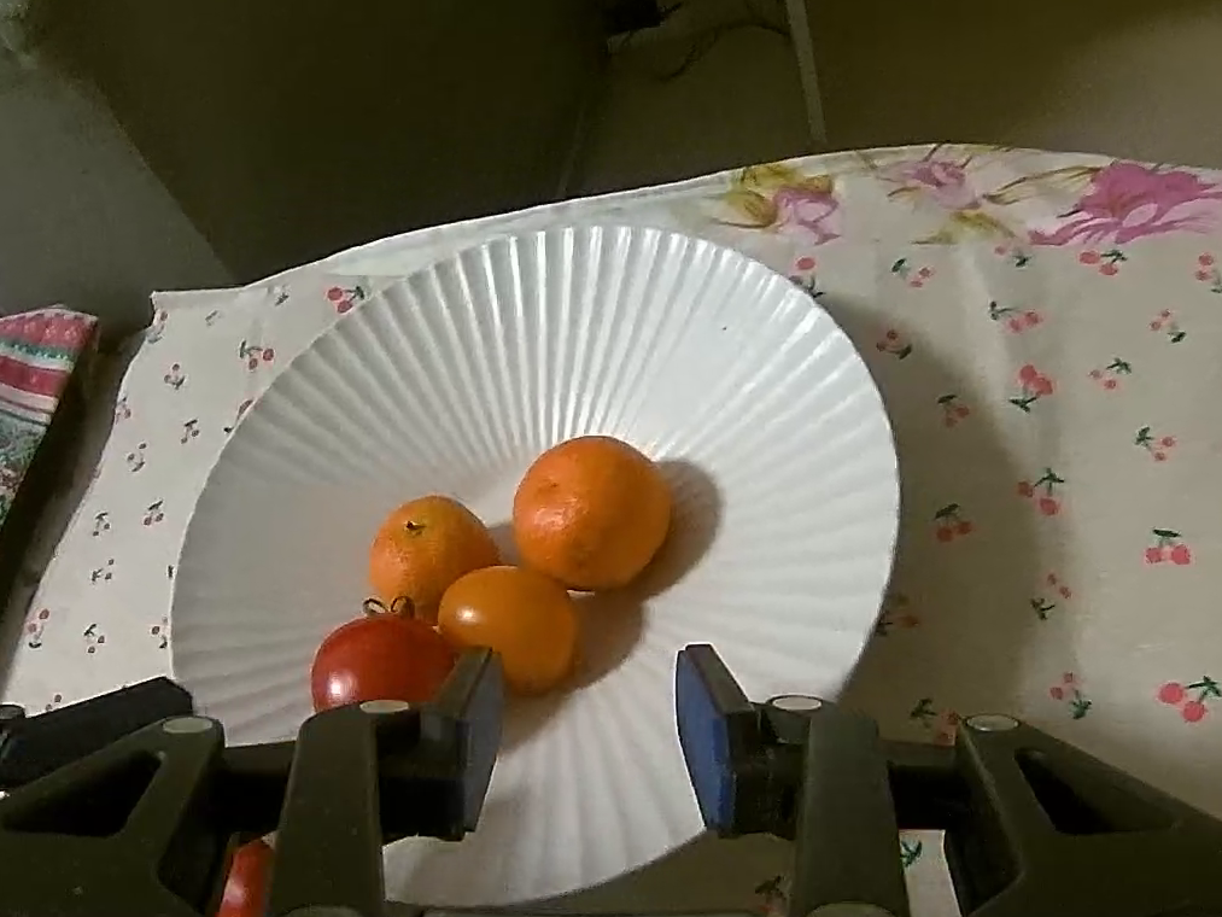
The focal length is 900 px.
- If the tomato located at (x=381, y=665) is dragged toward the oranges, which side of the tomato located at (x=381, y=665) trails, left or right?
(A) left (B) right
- A
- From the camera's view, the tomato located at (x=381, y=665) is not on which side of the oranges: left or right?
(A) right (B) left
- A
